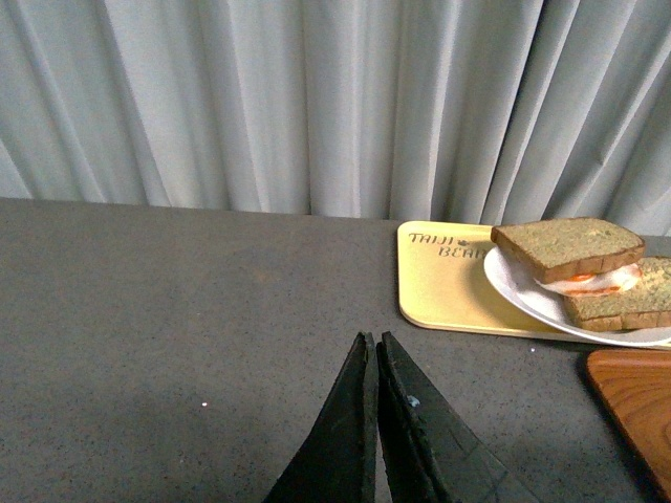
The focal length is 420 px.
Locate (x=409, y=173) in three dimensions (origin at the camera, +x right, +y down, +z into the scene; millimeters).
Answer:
(111, -126, 626)

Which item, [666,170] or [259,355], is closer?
[259,355]

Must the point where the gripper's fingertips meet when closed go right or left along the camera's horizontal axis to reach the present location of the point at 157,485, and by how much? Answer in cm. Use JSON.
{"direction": "left", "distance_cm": 14.1}

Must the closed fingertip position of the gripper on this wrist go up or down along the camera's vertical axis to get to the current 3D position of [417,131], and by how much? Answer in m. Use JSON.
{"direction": "up", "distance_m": 0.198}

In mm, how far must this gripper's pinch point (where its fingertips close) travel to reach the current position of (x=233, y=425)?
293

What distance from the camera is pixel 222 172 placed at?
66.8 centimetres

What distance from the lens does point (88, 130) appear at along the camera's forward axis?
640 millimetres

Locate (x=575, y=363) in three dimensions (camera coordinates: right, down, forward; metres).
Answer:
(0.238, 0.105, 0.412)

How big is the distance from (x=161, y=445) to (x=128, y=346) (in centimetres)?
13.4

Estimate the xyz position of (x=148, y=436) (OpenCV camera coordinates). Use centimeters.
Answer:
(-15.4, 14.8, 34.3)

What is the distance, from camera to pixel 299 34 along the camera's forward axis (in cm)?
54.6

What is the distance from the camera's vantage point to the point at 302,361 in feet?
1.359

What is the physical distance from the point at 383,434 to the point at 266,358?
1.132 feet

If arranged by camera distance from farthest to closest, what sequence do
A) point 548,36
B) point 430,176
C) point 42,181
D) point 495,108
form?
1. point 42,181
2. point 430,176
3. point 495,108
4. point 548,36

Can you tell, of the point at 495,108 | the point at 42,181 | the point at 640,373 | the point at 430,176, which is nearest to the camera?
the point at 640,373

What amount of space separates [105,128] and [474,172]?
566mm

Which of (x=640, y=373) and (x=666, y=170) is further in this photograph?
(x=666, y=170)

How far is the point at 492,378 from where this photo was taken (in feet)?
1.295

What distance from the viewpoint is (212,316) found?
0.470 m

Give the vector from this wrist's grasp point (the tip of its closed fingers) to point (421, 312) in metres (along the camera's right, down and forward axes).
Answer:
(0.089, 0.041, 0.369)

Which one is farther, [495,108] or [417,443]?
[495,108]

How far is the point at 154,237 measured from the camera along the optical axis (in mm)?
626

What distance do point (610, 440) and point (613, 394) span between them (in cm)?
5.4

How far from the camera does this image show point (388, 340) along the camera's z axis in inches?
3.70

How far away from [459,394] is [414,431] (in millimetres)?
341

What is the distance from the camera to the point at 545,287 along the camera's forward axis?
1.516 feet

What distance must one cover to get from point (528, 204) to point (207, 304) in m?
0.479
